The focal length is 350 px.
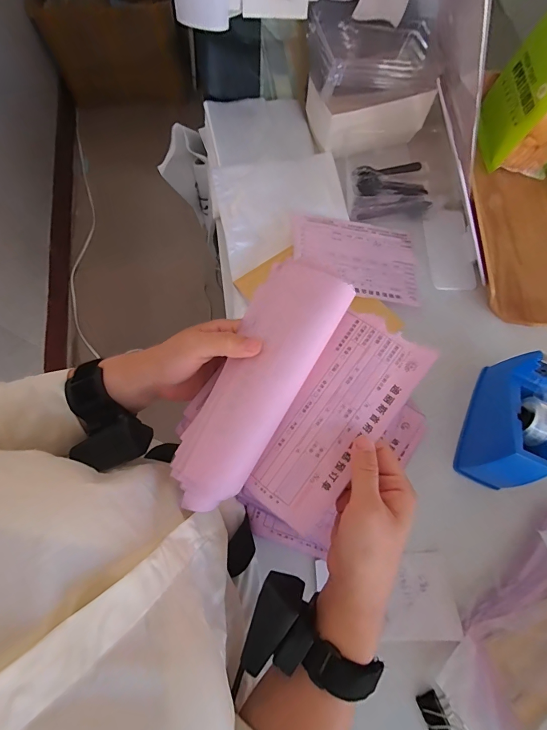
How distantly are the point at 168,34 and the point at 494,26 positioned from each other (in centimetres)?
145.2

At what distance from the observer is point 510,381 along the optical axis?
40.5 cm

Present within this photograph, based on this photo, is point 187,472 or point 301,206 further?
point 301,206

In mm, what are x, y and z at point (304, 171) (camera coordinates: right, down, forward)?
(45, -279, 511)

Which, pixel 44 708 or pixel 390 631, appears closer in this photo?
pixel 44 708

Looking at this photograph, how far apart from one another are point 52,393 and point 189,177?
1.806 ft

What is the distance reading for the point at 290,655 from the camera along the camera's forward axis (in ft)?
0.816

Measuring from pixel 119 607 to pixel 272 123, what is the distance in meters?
0.617

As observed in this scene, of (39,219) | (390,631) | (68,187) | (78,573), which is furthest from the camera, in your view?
(68,187)

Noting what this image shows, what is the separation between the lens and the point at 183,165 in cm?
65.8

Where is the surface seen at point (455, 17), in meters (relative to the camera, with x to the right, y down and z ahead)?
(0.240, -0.458, 0.466)

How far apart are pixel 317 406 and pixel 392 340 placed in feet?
0.273

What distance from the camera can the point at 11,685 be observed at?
13.4 cm

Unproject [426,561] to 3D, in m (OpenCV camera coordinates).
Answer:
(0.168, 0.214, 0.387)

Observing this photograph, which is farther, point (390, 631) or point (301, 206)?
point (301, 206)

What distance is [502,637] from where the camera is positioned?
34.9cm

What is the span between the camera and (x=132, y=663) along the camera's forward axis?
0.543ft

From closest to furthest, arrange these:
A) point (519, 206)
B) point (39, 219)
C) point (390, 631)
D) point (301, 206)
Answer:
point (390, 631)
point (301, 206)
point (519, 206)
point (39, 219)

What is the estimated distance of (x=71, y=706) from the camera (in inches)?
5.69

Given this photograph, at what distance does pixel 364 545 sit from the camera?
0.828ft

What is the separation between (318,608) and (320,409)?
0.510 ft

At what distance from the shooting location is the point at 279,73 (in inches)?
31.68

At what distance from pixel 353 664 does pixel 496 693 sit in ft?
0.637
